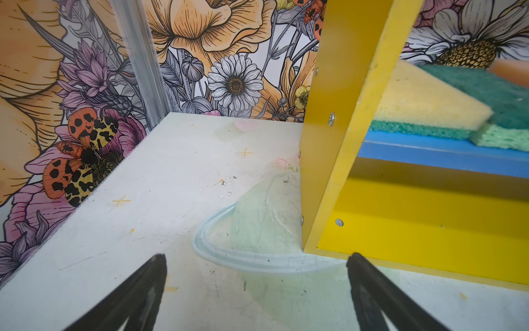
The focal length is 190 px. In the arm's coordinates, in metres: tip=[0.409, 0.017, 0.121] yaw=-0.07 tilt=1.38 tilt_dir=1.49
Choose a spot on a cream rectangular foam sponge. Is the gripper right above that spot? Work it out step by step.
Cream rectangular foam sponge: at (419, 100)
Where the gripper would land: (252, 329)
Error right in the image ≈ 0.101 m
Error up in the image ≈ 0.068 m
Image right, in the arm's axes = (cos(yaw), sin(yaw)) = (cos(-0.07), sin(-0.07)) = (0.998, -0.070)
Image up, in the arm's axes = (-sin(yaw), cos(yaw)) = (0.070, 0.998)
Move = error right · image right + error up · image up = 0.101 · (0.998, -0.070) + 0.068 · (0.070, 0.998) = (0.106, 0.061) m
Target = tip + move = (0.409, 0.017) + (0.106, 0.061) = (0.515, 0.078) m
Length of the move = √(0.106² + 0.061²) = 0.122 m
Lined up (within 0.02 m)? 0.122 ≥ 0.02, so no
